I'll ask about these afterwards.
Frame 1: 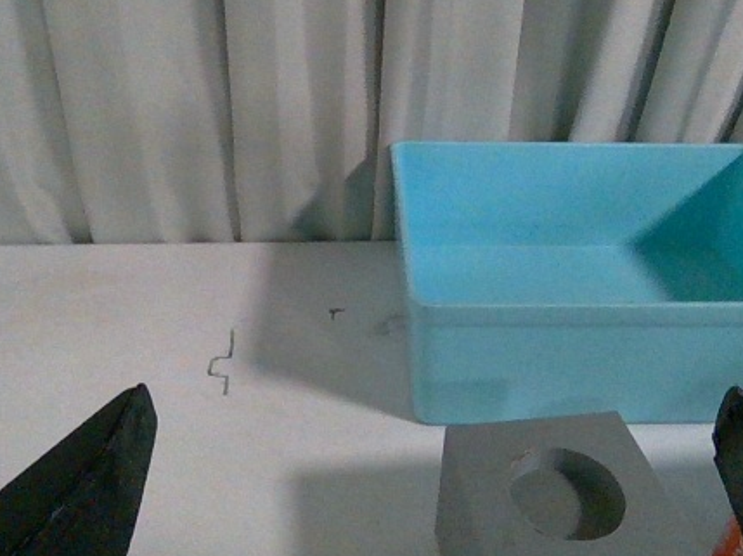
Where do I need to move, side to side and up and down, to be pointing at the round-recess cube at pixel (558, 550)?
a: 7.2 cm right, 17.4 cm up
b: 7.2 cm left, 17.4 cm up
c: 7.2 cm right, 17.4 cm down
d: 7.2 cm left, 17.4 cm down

c

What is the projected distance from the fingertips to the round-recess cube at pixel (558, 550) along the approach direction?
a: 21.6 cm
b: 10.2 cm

b

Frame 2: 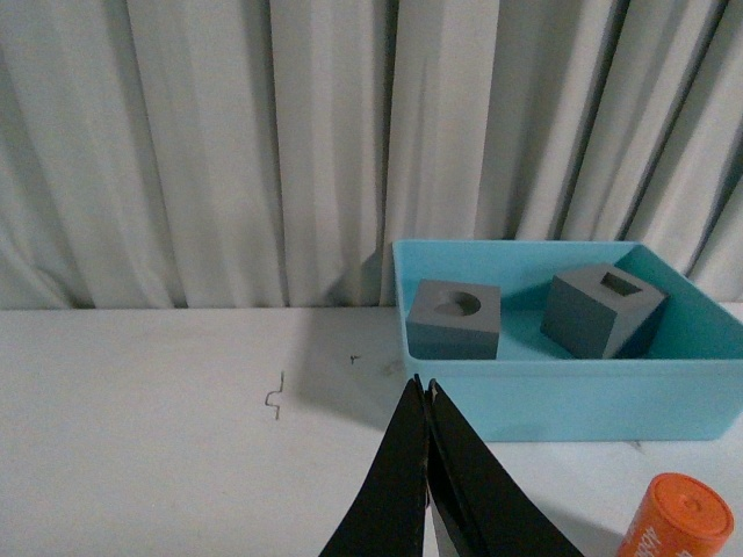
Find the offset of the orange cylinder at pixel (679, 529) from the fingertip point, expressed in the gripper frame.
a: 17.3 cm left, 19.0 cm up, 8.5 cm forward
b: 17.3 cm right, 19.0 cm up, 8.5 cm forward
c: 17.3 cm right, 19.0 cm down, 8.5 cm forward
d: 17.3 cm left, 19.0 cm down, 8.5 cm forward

c

